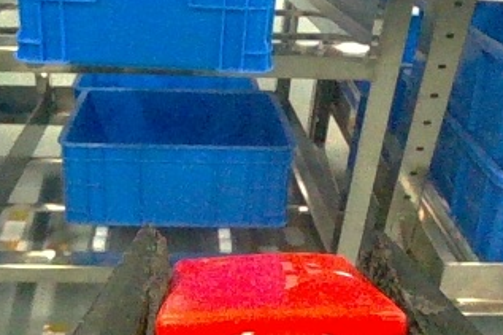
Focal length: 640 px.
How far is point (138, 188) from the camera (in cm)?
115.4
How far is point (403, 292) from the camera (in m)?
0.08
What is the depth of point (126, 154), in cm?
112.4
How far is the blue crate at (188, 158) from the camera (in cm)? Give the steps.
Real span ≈ 40.0 cm
Opposite edges: (63, 156), (290, 161)
Span in pixels = sqrt((290 - 63)^2 + (161 - 156)^2) = 227 px
Depth = focal length * real span / span in pixels = 640 * 40.0 / 227 = 112.8 cm
